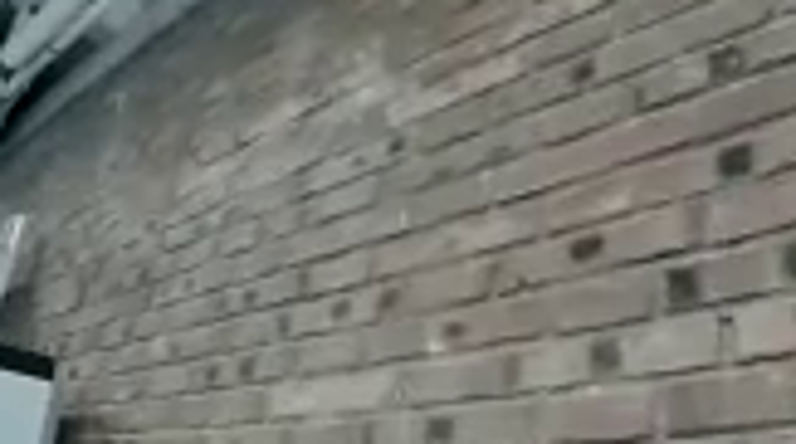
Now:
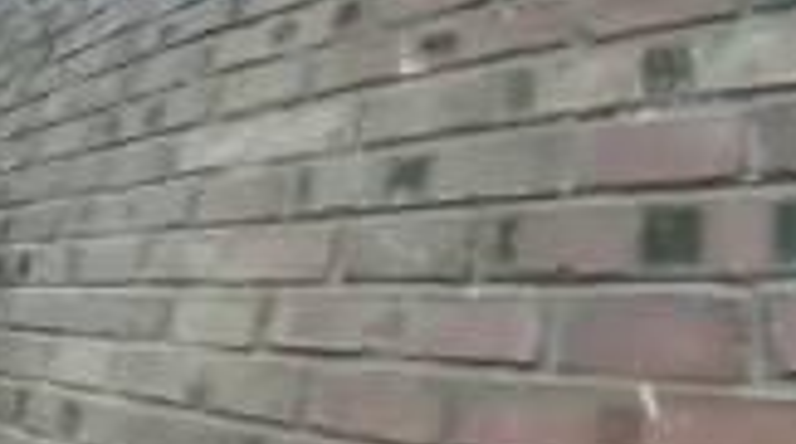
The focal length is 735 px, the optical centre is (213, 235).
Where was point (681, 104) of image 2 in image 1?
[614, 383]
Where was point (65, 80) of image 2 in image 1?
[167, 326]
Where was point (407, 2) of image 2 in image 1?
[430, 294]
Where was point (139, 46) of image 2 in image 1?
[227, 305]
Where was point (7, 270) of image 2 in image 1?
out of view
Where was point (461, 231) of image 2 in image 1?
out of view
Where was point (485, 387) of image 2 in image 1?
out of view
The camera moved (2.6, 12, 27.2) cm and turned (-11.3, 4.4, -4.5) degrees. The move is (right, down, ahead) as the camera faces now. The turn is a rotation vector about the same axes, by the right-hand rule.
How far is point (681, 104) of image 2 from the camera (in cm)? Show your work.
Match in image 1: (614, 383)
Lens distortion: too large to triangulate
Estimated depth ≈ 42.1 cm
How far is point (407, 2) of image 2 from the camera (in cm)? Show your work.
Match in image 1: (430, 294)
Lens distortion: too large to triangulate
Estimated depth ≈ 62.0 cm
